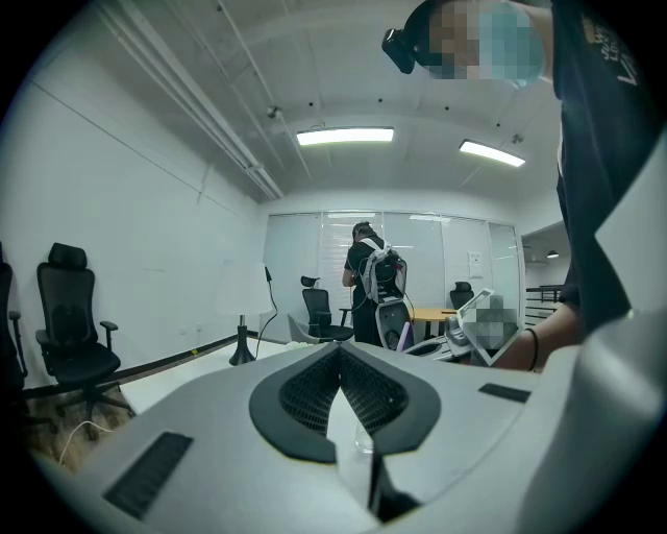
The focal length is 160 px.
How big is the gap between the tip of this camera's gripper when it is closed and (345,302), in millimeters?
2588

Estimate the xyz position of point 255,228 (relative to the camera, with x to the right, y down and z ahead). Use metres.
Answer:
(-1.665, -0.763, 3.001)

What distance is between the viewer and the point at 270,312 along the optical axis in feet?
9.046

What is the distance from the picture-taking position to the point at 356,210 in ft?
9.201

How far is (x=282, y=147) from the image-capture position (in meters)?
2.607

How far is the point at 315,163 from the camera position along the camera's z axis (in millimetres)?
3079

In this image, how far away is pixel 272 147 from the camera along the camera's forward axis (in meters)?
2.255

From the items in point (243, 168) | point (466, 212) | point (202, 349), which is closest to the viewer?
point (202, 349)

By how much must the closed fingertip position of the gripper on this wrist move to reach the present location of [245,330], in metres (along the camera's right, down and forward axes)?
(-0.335, 0.179, 0.388)

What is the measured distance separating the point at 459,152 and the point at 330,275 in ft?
11.462

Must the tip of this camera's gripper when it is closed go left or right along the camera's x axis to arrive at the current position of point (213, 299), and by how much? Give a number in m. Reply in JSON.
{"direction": "left", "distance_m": 1.826}

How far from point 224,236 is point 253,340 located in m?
2.174

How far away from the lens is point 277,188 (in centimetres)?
273.5

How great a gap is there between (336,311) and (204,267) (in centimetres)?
213.7

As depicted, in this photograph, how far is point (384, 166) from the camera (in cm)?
285.5

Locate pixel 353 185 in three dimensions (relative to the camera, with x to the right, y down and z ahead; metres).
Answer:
(0.343, -1.592, 2.891)

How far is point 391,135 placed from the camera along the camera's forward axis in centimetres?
156.1

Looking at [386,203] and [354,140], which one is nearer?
[354,140]

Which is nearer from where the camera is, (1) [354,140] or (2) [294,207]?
(1) [354,140]

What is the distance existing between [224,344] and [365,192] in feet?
12.061

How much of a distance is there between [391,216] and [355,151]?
152.0 centimetres

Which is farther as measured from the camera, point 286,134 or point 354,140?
point 286,134

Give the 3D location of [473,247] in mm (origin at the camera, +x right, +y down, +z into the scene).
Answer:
(2614, -345, 2431)

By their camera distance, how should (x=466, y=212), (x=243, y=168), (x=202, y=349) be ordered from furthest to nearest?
(x=466, y=212)
(x=243, y=168)
(x=202, y=349)

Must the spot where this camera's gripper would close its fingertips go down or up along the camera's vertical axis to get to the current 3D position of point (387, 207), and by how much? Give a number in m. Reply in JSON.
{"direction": "up", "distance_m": 1.147}

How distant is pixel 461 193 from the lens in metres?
2.577

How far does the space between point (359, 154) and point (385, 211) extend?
53.33 inches
